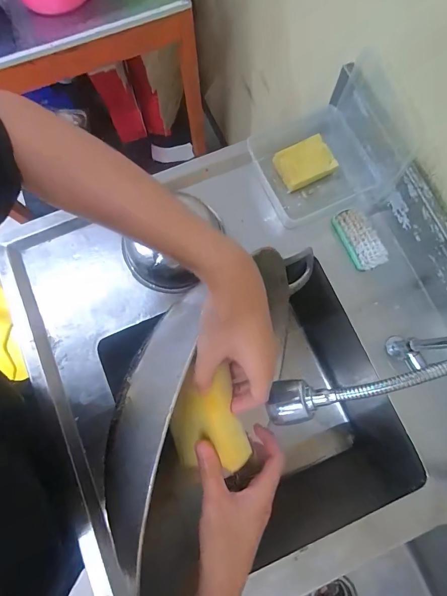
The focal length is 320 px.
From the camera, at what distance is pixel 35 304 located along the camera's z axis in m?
0.61

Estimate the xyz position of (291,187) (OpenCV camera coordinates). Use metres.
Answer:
(0.134, -0.220, 0.634)

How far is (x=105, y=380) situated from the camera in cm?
58.8

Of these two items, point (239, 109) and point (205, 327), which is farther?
point (239, 109)

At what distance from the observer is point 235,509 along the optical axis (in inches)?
12.31

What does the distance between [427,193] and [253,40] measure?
1221 mm

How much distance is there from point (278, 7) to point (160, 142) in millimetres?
661

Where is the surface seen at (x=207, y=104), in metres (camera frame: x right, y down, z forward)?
(-0.076, -0.927, 1.537)

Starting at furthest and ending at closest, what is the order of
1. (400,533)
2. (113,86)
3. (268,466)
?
(113,86) > (400,533) > (268,466)

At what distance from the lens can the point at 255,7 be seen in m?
1.19

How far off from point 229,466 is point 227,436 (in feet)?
0.09

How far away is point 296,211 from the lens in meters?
0.64

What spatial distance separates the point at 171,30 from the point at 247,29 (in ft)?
2.28

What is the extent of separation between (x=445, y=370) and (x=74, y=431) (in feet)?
1.86

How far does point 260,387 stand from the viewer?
0.987 feet

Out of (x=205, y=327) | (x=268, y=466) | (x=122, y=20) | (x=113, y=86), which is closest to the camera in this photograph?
(x=205, y=327)

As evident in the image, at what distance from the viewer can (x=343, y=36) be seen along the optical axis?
1.32 metres

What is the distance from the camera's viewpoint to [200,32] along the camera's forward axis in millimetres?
1331

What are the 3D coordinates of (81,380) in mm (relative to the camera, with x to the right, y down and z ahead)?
(-258, 151, 582)

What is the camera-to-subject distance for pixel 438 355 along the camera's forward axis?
0.53 m

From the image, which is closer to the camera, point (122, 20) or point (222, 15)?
point (122, 20)

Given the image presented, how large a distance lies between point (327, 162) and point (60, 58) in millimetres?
672

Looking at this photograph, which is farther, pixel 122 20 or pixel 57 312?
pixel 122 20
